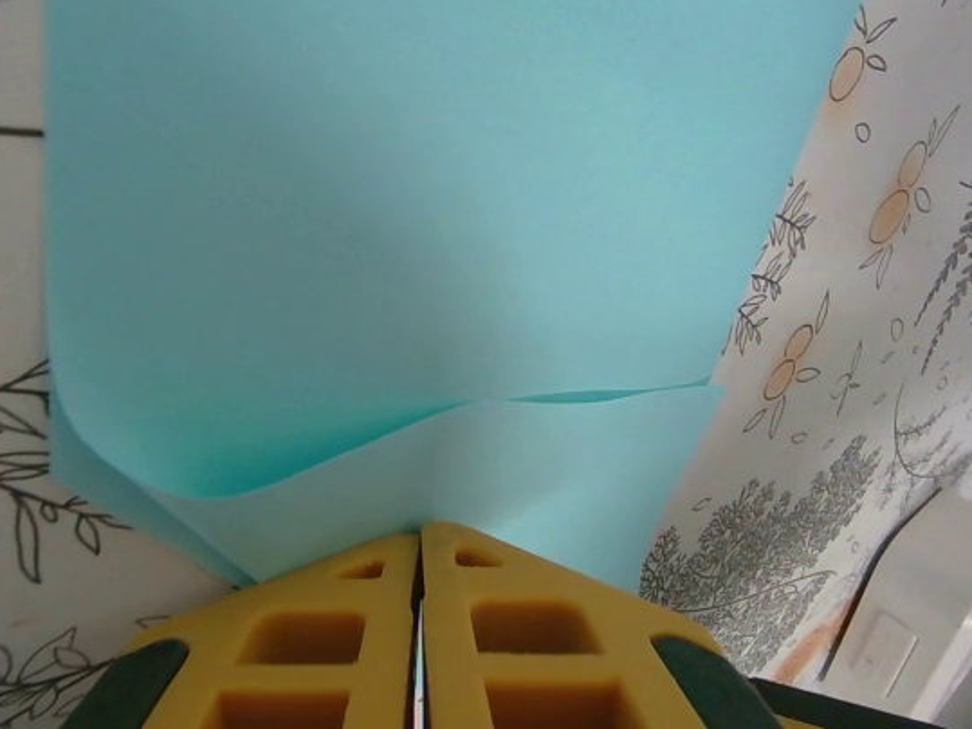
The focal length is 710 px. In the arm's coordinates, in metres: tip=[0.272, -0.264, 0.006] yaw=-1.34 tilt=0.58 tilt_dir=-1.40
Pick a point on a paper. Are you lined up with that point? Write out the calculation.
Paper: pixel (419, 141)
Going straight down, the gripper lands at: (414, 558)
Gap right in the image ≈ 0.002 m
Gap up in the image ≈ 0.056 m
Image right, in the arm's axes = (cos(yaw), sin(yaw)) = (cos(-1.34), sin(-1.34)) = (0.229, -0.973)
Image up, in the arm's axes = (-sin(yaw), cos(yaw)) = (0.973, 0.229)
Move = gap right · image right + gap up · image up = 0.002 · (0.229, -0.973) + 0.056 · (0.973, 0.229) = (0.055, 0.011) m
Goal = tip + move = (0.272, -0.264) + (0.055, 0.011) = (0.327, -0.253) m
Distance to move = √(0.055² + 0.011²) = 0.056 m
Lined up (within 0.02 m)? 0.056 ≥ 0.02, so no
